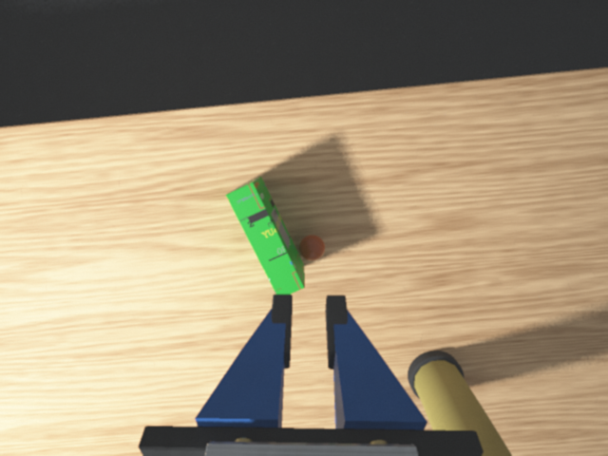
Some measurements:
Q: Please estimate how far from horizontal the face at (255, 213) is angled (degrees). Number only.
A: 0
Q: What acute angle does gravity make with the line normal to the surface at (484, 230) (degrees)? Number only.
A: 0
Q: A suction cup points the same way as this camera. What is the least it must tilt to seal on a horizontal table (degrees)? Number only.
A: 12
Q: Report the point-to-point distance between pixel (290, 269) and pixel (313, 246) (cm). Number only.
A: 7
